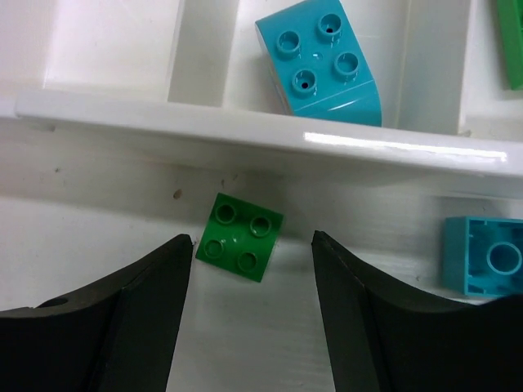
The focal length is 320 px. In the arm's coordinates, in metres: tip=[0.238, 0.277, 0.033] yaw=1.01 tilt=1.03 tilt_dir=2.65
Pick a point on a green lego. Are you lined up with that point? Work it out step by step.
Green lego: pixel (242, 230)
Where the gripper would land if lowered straight down: (251, 240)
Gap right in the image ≈ -0.004 m
Gap up in the image ≈ 0.004 m
Image right, in the arm's axes = (cos(yaw), sin(yaw)) = (cos(1.01), sin(1.01)) = (0.532, 0.847)
Image up, in the arm's axes = (-sin(yaw), cos(yaw)) = (-0.847, 0.532)
Move = gap right · image right + gap up · image up = -0.004 · (0.532, 0.847) + 0.004 · (-0.847, 0.532) = (-0.006, -0.001) m
Target = tip + move = (0.238, 0.277) + (-0.006, -0.001) = (0.232, 0.276) m
Length of the move = √((-0.006)² + (-0.001)²) = 0.006 m
Lined up (within 0.02 m)? 0.006 < 0.02, so yes
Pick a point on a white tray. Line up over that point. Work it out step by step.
White tray: pixel (87, 187)
Where the gripper would land if lowered straight down: (251, 240)
Gap right in the image ≈ -0.090 m
Gap up in the image ≈ 0.029 m
Image right, in the arm's axes = (cos(yaw), sin(yaw)) = (cos(1.01), sin(1.01)) = (0.532, 0.847)
Image up, in the arm's axes = (-sin(yaw), cos(yaw)) = (-0.847, 0.532)
Move = gap right · image right + gap up · image up = -0.090 · (0.532, 0.847) + 0.029 · (-0.847, 0.532) = (-0.072, -0.061) m
Target = tip + move = (0.238, 0.277) + (-0.072, -0.061) = (0.166, 0.216) m
Length of the move = √((-0.072)² + (-0.061)²) = 0.094 m
Lined up before the move (within 0.02 m)? 0.094 ≥ 0.02, so no
